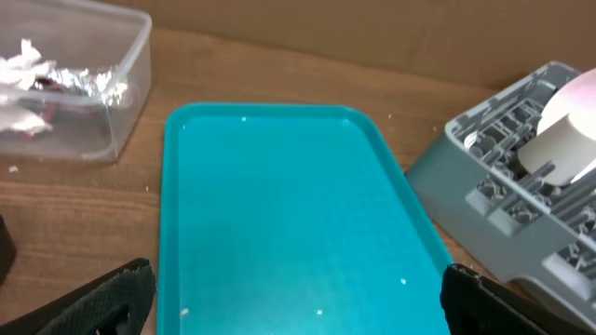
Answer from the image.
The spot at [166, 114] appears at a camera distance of 0.410 metres.
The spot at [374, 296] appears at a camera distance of 0.303 metres.
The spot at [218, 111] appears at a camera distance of 0.424 metres.
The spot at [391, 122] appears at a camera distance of 0.518 metres.
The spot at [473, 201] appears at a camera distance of 0.348 metres.
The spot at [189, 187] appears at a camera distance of 0.340 metres.
